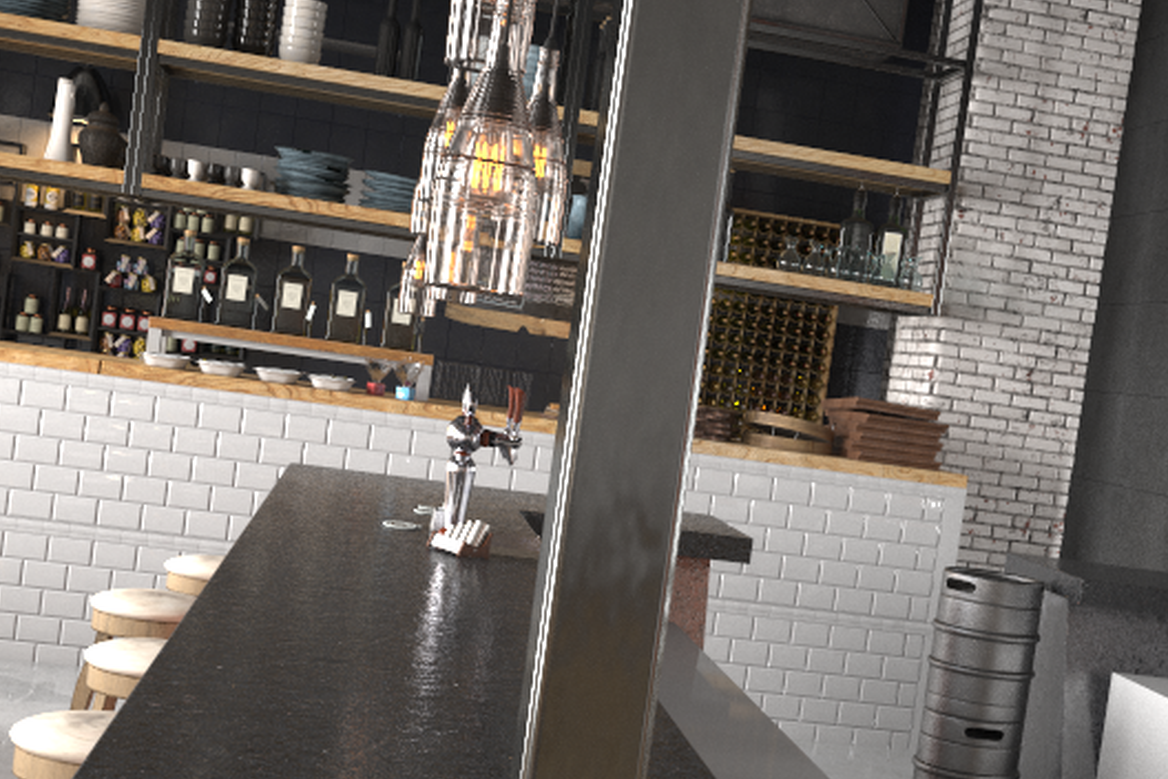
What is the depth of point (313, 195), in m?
9.194
